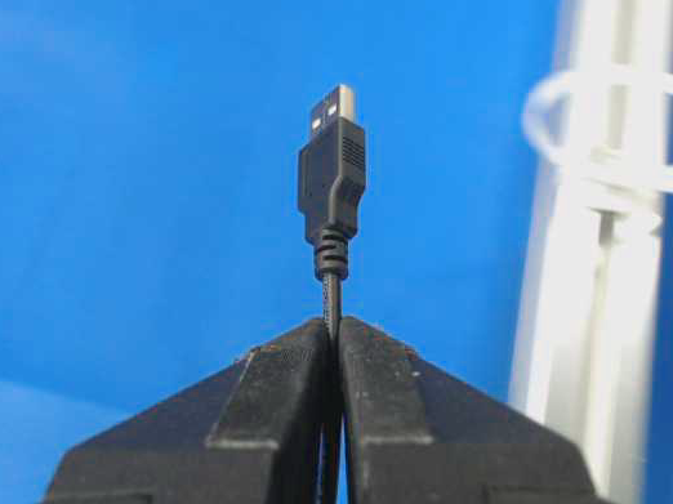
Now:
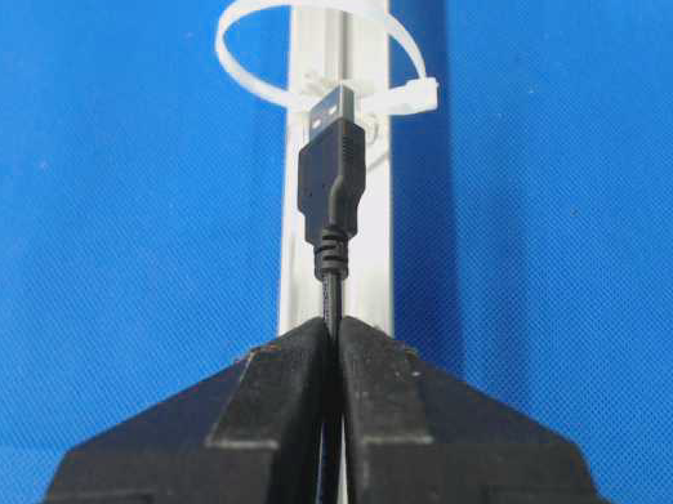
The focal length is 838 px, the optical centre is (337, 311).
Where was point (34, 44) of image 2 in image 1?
[308, 54]
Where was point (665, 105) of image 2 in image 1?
out of view
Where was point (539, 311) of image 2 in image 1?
out of view
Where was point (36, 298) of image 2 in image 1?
[295, 297]
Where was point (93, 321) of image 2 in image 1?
hidden
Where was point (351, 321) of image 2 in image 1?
on the gripper
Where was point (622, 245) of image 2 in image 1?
out of view
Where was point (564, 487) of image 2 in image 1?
on the gripper
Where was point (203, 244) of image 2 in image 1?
[457, 270]
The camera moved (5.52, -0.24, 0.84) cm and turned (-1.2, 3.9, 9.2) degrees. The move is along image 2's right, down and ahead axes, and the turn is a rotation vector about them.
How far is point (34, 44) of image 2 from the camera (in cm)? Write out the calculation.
In image 1: (308, 54)
Lens distortion: small
Corrected for the turn = (308, 54) rotated by (1.2, -3.9, -9.2) degrees = (208, 46)
Disparity in x = 208 − 34 = 174 px
Pixels from centre = 208 − 337 = -129 px
Depth = (focal length × move right − pixels from centre × move ahead) ÷ disparity = (838 × 5.52 − (-129) × 0.84) ÷ 174 = (4625.76 − (-108.36)) ÷ 174 = 4734.12 ÷ 174 = 27.2 cm
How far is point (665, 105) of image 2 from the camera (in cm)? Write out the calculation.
In image 1: out of view, so can't triangulate
Depth ≈ 26.4 cm
